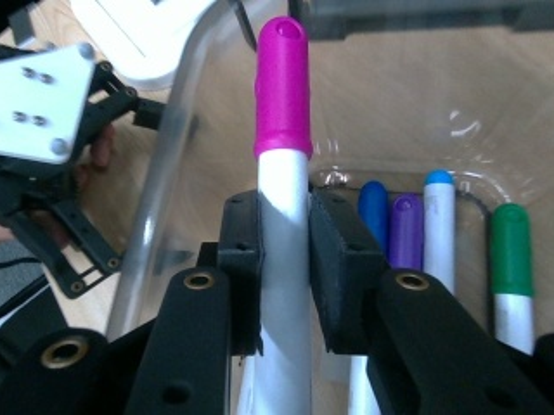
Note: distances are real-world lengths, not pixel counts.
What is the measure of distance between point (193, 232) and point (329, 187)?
0.10 m

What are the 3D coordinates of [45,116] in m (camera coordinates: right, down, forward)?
(-0.099, -0.039, 0.153)

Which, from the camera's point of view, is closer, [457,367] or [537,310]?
[457,367]

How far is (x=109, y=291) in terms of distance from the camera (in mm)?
247

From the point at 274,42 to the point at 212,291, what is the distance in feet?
0.27

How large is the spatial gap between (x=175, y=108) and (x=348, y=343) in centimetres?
9.0

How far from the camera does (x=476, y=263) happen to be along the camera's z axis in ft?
0.70

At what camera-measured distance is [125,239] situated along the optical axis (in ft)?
0.85

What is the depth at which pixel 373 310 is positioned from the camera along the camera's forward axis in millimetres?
74

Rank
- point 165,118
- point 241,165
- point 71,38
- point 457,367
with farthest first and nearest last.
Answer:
point 71,38
point 241,165
point 165,118
point 457,367

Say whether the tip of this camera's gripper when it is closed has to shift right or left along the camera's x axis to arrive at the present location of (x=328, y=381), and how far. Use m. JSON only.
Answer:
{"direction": "right", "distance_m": 0.028}

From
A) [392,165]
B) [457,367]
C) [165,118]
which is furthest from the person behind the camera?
[392,165]

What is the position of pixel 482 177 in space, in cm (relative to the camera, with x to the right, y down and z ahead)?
(11.8, -1.8, 22.6)

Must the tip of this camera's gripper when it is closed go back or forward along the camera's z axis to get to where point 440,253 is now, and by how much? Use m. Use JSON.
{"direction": "forward", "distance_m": 0.085}

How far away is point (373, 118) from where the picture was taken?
0.820 ft

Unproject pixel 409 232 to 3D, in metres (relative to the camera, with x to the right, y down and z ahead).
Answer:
(0.069, 0.013, 0.203)

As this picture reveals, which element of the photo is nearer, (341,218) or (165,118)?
(341,218)

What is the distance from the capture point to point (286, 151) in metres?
0.11

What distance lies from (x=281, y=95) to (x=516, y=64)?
0.674ft

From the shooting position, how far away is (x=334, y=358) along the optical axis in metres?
0.21

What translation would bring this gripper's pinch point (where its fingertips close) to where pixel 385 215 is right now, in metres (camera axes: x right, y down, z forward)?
(0.059, -0.002, 0.098)

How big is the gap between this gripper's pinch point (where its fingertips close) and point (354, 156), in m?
0.15

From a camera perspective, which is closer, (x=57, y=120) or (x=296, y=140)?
(x=296, y=140)

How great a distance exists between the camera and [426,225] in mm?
205

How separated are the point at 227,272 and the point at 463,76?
231 mm

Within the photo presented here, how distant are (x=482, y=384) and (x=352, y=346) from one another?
1.22 inches

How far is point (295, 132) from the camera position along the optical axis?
107 millimetres
